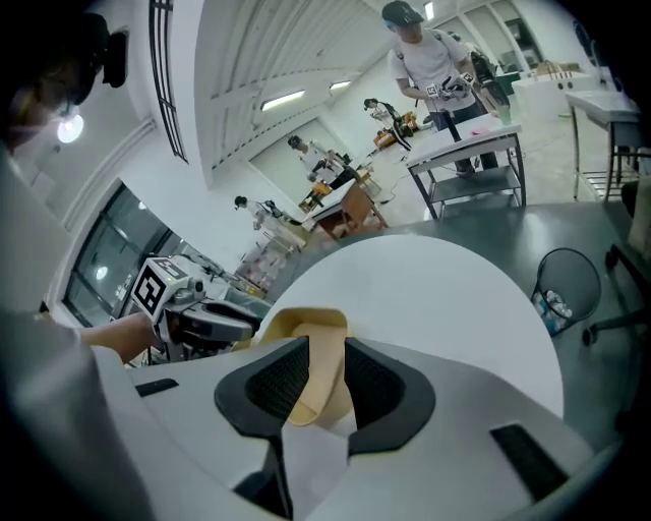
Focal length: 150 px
Is point column 253, row 148 out past 500 centimeters from the camera?
no

I want the one farther from the camera, point column 448, row 349 or point column 351, row 122.
point column 351, row 122

From where this photo was taken, how far away is point column 299, row 231?
353 centimeters

